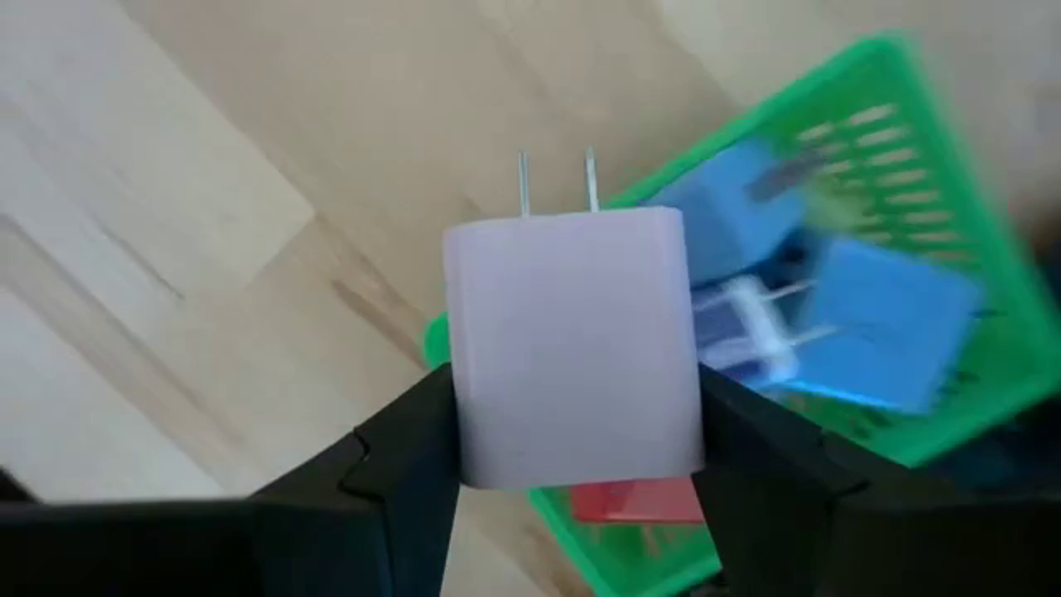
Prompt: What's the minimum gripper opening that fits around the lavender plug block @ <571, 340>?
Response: 4.0 centimeters

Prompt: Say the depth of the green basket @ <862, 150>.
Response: 16.1 centimeters

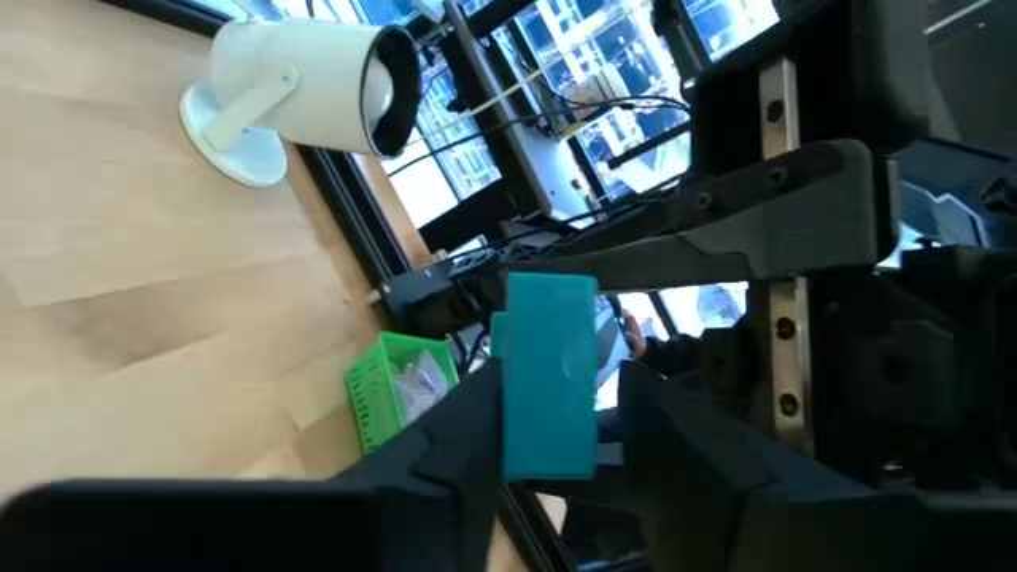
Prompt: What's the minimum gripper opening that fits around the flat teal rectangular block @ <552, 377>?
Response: 1.6 centimeters

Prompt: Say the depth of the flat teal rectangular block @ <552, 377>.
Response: 9.1 centimeters

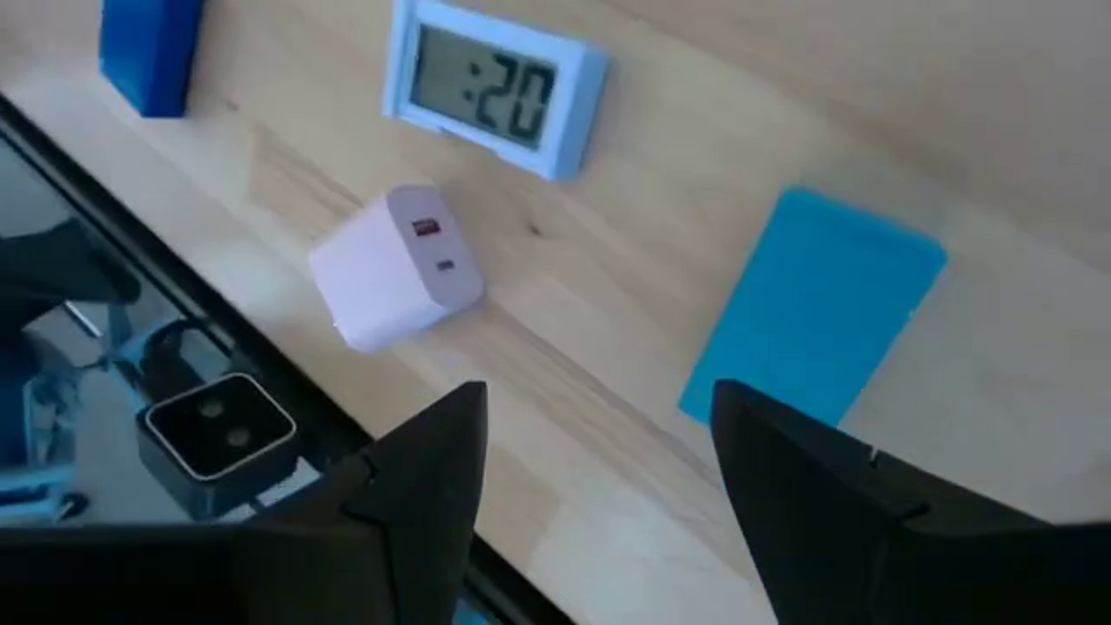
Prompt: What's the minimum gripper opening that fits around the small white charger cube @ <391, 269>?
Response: 5.0 centimeters

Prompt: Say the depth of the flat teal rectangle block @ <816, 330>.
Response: 12.6 centimeters

